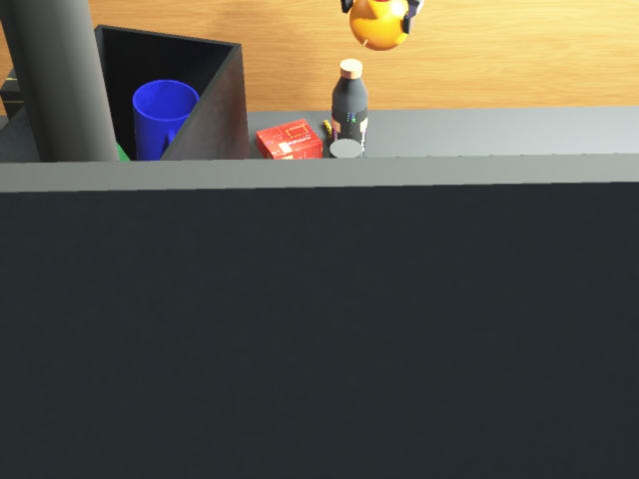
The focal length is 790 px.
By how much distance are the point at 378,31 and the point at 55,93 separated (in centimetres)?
48.4

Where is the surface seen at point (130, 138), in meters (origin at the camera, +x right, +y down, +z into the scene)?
(-0.279, -0.150, 1.167)

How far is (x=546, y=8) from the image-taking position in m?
1.42

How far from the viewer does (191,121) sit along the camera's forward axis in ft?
2.93

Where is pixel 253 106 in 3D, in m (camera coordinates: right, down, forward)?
(-0.130, -0.262, 1.552)

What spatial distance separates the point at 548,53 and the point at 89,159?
1126 millimetres

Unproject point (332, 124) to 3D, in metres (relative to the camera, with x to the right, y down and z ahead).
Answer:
(0.020, -0.169, 1.160)

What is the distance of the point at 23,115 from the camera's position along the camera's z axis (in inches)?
35.62

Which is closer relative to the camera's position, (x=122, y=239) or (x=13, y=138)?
(x=122, y=239)

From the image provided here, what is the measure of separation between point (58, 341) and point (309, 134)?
823 millimetres

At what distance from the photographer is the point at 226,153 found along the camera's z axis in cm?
103.3

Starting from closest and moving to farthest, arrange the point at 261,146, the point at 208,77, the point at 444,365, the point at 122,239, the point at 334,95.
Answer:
the point at 122,239 < the point at 444,365 < the point at 208,77 < the point at 334,95 < the point at 261,146

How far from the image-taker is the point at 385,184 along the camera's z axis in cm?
34.4

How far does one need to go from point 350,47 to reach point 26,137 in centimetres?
71.9

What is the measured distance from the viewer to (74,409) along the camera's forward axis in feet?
1.49

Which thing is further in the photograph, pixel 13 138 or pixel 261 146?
pixel 261 146

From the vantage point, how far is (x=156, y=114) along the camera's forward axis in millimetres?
1051

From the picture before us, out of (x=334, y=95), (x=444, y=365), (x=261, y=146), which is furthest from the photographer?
(x=261, y=146)

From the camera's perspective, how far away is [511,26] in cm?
144.7

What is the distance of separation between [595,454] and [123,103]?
838 mm

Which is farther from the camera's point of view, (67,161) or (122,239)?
(67,161)

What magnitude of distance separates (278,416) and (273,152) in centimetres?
73.9

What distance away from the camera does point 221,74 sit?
0.96 m
